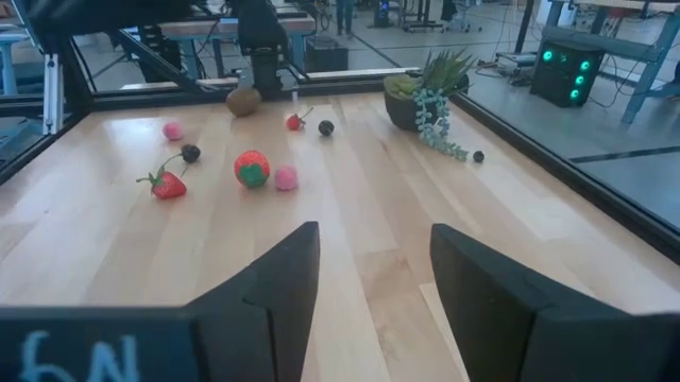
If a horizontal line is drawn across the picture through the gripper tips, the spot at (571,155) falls above it.
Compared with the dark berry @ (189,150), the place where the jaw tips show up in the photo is lower.
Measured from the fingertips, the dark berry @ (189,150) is 42.5cm away.
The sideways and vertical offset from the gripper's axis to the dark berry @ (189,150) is 21.4cm left and 5.9cm down.
